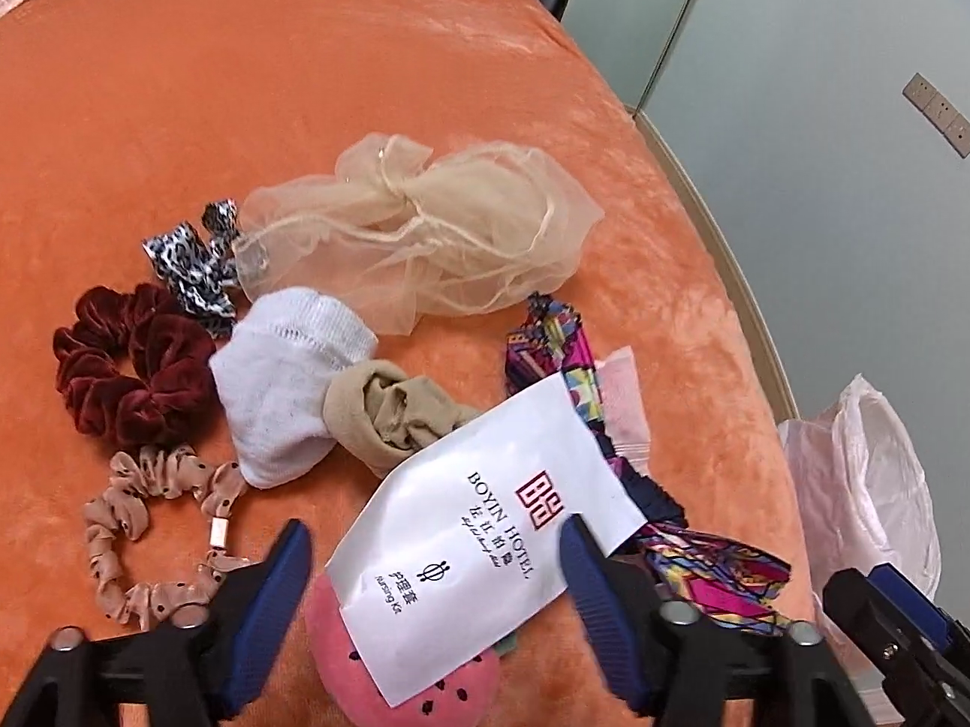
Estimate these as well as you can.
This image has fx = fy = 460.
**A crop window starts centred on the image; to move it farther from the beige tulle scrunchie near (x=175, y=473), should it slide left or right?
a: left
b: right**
b

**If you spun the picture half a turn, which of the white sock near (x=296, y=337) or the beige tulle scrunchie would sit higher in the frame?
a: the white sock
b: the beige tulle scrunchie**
b

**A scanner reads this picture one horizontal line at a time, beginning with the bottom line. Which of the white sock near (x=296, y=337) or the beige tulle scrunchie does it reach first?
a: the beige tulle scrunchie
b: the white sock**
a

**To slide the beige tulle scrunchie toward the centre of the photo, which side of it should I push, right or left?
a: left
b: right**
a

